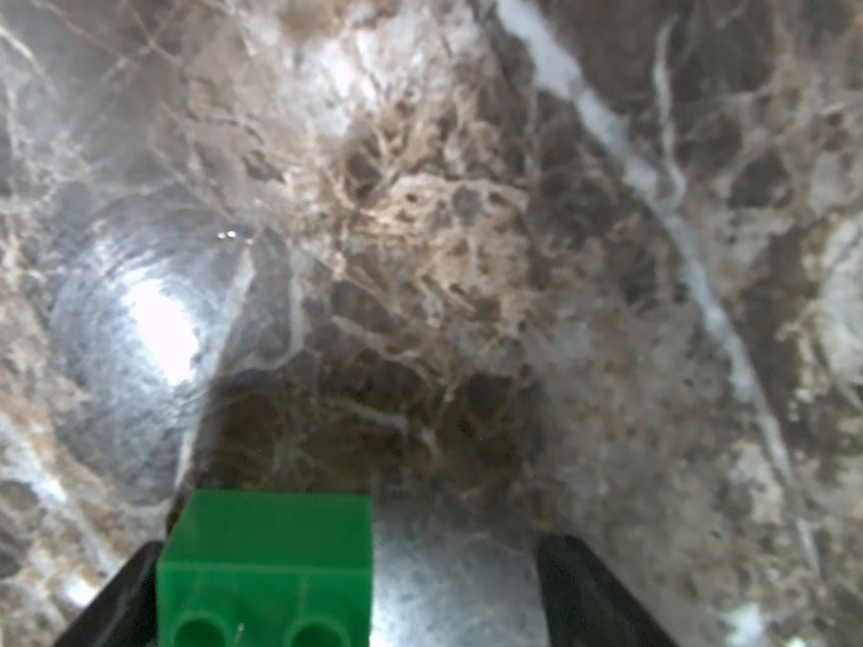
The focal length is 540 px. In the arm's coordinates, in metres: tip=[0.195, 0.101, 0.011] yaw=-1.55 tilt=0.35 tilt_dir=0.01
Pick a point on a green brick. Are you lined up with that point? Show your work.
Green brick: at (262, 588)
Where the gripper would land: (352, 560)
Error right in the image ~ -0.013 m
Error up in the image ~ 0.009 m (as if seen from straight overhead; perspective puts the point's pixel below the landing spot)
Image right, in the arm's axes = (cos(yaw), sin(yaw)) = (cos(-1.55), sin(-1.55)) = (0.021, -1.000)
Image up, in the arm's axes = (-sin(yaw), cos(yaw)) = (1.000, 0.021)
Move = error right * image right + error up * image up = -0.013 * (0.021, -1.000) + 0.009 * (1.000, 0.021) = (0.009, 0.013) m
Target = tip + move = (0.195, 0.101) + (0.009, 0.013) = (0.204, 0.114) m
Length of the move = sqrt(0.009**2 + 0.013**2) = 0.016 m
Lined up (within 0.02 m)? 0.016 < 0.02, so yes
